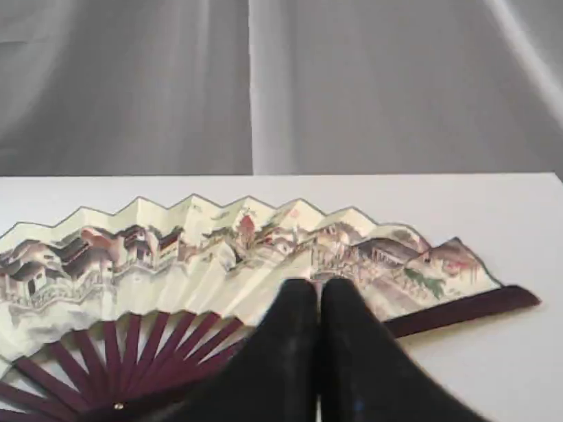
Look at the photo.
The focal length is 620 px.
Query: Where along the depth axis is the spot at (x=215, y=402), counting from the camera, in mm?
Result: Around 74 millimetres.
Query: What's the 3D distance the spot at (x=505, y=228) to the spot at (x=155, y=138), in mm?
Result: Around 1042 millimetres.
Query: How far away from the viewer does the spot at (x=541, y=149) sit, in mm?
Result: Around 1427 millimetres.
